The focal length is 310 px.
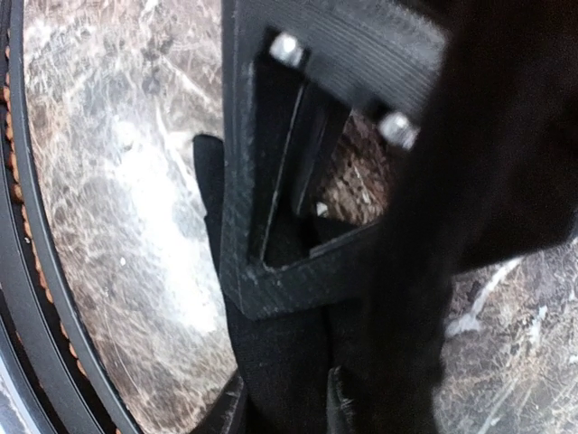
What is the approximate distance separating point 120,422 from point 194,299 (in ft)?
0.24

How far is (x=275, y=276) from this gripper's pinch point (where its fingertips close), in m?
0.02

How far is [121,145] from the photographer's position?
0.08 m

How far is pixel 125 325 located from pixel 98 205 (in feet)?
0.14

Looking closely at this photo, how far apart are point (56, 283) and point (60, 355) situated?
32mm

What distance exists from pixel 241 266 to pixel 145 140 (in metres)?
0.05

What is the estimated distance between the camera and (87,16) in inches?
3.02

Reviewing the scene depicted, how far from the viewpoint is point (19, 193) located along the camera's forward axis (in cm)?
8.4

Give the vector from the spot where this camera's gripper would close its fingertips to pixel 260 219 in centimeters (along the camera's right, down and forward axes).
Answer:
(-0.5, -3.0, -1.5)

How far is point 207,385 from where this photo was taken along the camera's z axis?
0.315 feet

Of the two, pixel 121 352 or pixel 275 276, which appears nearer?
pixel 275 276

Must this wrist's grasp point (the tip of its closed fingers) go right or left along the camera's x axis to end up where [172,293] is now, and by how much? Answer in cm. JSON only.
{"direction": "left", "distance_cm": 3.5}

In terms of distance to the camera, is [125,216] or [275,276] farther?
[125,216]

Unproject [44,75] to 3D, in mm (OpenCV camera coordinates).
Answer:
(-82, -50, 79)

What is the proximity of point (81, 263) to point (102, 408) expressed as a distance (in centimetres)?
6.4

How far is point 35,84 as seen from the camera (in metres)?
0.08

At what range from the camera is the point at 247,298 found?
0.07 meters

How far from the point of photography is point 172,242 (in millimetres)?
89

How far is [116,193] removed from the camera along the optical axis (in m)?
0.09

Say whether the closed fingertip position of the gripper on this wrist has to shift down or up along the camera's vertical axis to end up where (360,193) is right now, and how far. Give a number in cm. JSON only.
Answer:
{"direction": "up", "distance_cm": 3.7}

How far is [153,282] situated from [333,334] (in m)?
0.06

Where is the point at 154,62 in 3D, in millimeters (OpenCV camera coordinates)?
(-38, -47, 81)

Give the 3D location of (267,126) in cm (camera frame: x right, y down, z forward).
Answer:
(-0.2, -1.7, 5.6)

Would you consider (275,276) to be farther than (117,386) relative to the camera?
No

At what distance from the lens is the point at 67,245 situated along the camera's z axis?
0.09 meters
